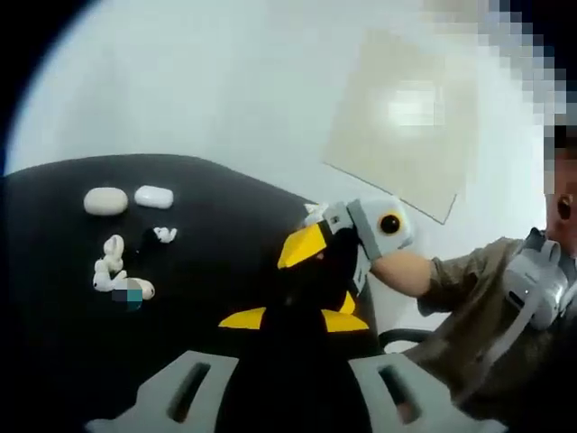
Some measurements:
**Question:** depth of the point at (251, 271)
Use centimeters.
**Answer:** Around 18.5cm.

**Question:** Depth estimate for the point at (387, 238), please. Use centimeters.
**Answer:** Around 20.3cm.

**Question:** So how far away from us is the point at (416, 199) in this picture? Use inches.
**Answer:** Around 25.9in.

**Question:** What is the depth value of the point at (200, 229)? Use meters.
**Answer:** Around 0.217m.

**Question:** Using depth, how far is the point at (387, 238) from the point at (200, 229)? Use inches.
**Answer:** Around 8.9in.

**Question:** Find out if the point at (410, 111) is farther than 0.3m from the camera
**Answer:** Yes.

